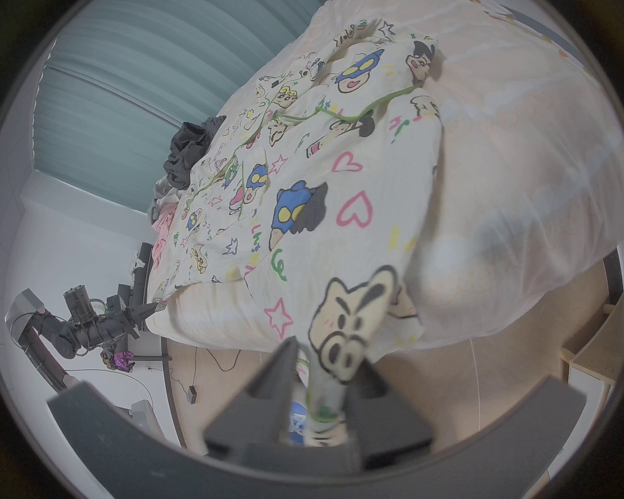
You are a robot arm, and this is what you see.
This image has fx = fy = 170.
the point at (279, 148) vs the point at (451, 326) nearer: the point at (451, 326)
the point at (409, 144) camera range: 7.2 centimeters
depth at the point at (302, 179): 11.6 centimeters
3D distance between the point at (451, 326) and the point at (302, 179): 13.6 centimeters
